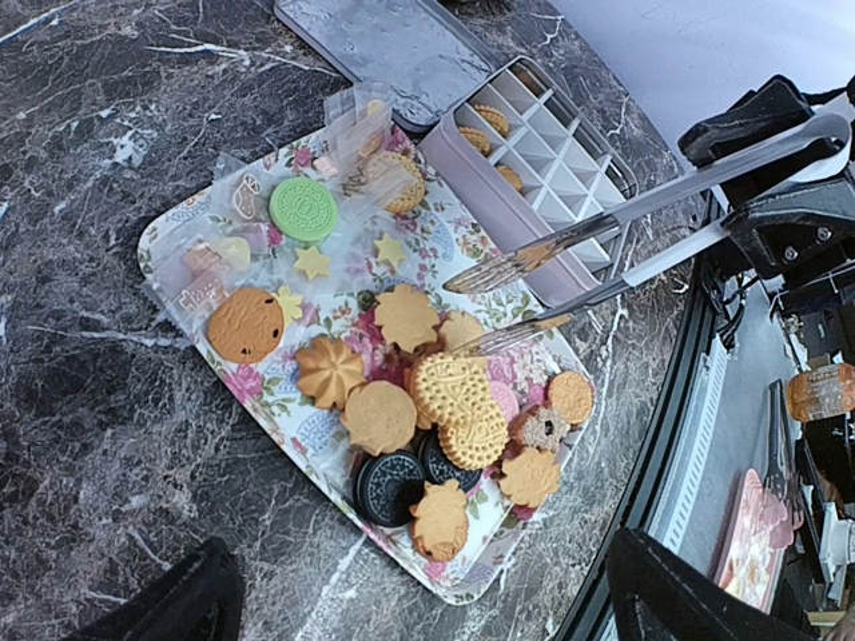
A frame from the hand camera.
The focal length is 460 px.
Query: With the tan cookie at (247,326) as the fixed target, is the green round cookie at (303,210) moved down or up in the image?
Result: down
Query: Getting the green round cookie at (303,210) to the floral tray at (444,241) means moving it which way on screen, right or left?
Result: right
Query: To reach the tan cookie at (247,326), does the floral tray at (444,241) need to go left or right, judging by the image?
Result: left
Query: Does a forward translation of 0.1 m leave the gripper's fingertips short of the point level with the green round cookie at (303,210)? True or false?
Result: true
